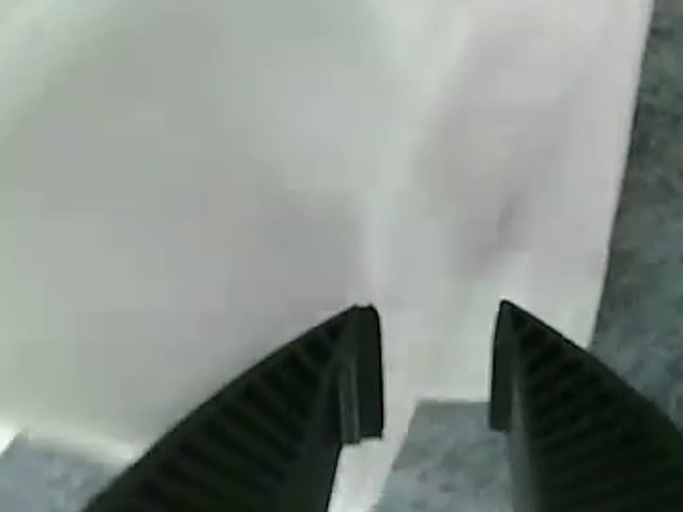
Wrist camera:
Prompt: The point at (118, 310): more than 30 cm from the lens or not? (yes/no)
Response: No

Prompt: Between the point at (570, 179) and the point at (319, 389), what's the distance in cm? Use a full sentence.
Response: From the point at (570, 179) to the point at (319, 389) it is 5.6 cm.

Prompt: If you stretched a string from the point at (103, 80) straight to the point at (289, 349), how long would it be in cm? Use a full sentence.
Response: The actual distance between the point at (103, 80) and the point at (289, 349) is close to 5.1 cm.

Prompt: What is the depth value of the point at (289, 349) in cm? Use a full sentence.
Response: The distance between the camera and the point at (289, 349) comes out to 14.1 cm.

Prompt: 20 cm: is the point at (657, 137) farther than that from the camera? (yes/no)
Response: No

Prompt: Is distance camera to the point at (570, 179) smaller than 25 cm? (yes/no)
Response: Yes

